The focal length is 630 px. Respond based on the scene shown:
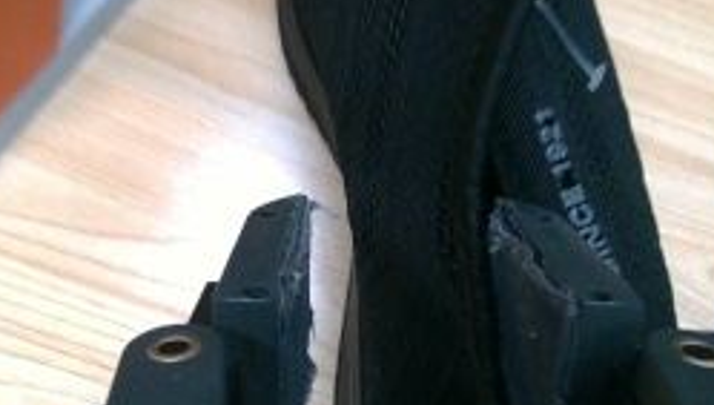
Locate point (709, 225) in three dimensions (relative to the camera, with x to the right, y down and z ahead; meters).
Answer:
(0.121, 0.008, 0.215)

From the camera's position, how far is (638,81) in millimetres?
239

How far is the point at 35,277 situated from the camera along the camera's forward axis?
184 mm

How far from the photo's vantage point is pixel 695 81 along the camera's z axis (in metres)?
0.24

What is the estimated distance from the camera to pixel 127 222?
195 millimetres

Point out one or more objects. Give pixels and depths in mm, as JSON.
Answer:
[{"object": "shoe", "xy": [431, 58], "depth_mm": 149}]

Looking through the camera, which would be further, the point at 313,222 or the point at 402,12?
the point at 313,222

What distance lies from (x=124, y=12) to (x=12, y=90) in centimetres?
5.5

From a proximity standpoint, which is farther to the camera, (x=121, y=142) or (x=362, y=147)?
(x=121, y=142)

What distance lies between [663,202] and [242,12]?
0.17 m

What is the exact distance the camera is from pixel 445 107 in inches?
5.68

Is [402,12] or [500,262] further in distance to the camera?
[402,12]

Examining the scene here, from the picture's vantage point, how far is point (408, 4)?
155 mm

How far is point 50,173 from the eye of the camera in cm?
20.0

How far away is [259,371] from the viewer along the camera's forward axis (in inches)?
3.03

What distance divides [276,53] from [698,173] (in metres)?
0.16

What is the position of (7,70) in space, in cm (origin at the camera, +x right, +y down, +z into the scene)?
(-10.5, -4.0, 18.7)

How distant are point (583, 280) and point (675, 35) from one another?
212 mm
